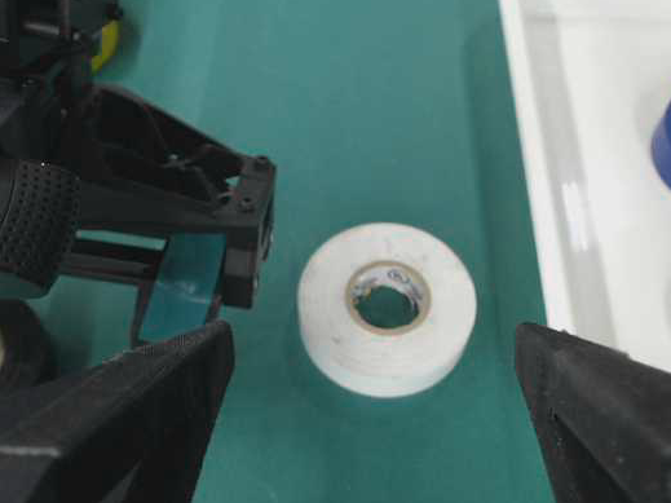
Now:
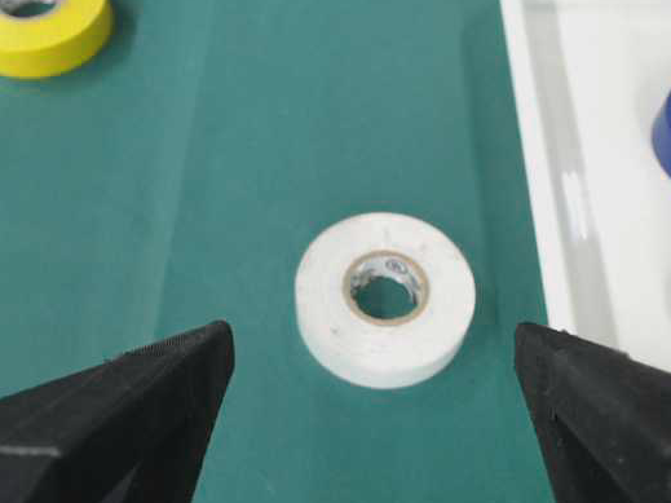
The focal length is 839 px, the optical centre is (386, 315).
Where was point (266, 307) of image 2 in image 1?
[269, 316]
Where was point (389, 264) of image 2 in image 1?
[391, 274]
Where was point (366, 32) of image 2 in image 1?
[368, 45]
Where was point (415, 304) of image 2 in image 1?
[416, 314]
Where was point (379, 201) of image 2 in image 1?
[381, 211]
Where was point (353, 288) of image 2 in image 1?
[355, 298]
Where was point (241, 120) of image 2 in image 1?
[244, 132]
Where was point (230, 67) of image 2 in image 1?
[234, 79]
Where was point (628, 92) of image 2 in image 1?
[628, 103]
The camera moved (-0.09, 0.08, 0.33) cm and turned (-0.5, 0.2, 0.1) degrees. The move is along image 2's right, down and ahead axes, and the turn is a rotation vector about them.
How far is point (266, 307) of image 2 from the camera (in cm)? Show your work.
In image 1: (269, 316)
Lens distortion: small
With the camera's turn undone = (269, 316) rotated by (0.5, -0.2, -0.1) degrees = (266, 309)
Shift in y = 309 - 307 = 2 px, too small to triangulate
Estimated depth ≈ 35.5 cm
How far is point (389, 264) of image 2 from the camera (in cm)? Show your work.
In image 1: (391, 274)
Lens distortion: small
With the camera's turn undone = (391, 274) rotated by (0.5, -0.2, -0.1) degrees = (388, 267)
Shift in y = 267 - 264 = 3 px, too small to triangulate
Estimated depth ≈ 35.9 cm
